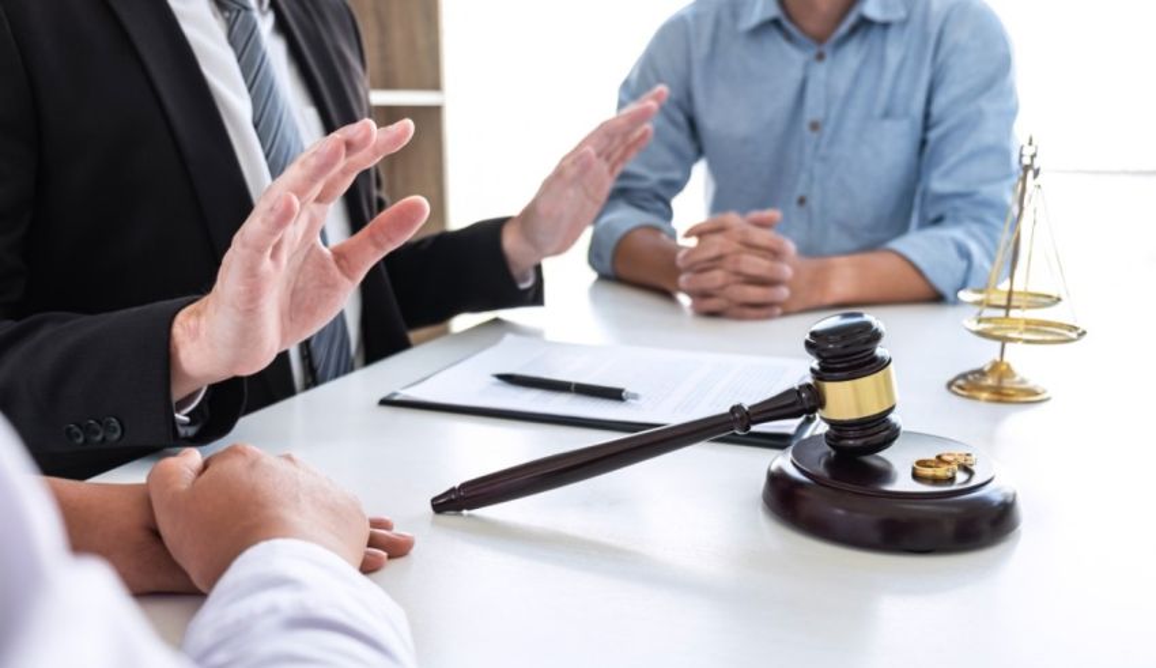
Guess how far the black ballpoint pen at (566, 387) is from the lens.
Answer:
about 120.2 centimetres
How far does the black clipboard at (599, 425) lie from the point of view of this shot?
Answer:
about 113.0 centimetres
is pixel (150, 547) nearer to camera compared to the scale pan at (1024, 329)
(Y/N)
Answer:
Y
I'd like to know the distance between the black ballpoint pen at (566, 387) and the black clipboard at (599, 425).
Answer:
about 7.9 centimetres
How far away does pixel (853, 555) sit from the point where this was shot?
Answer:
about 93.5 centimetres
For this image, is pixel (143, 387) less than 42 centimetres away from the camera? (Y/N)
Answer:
N
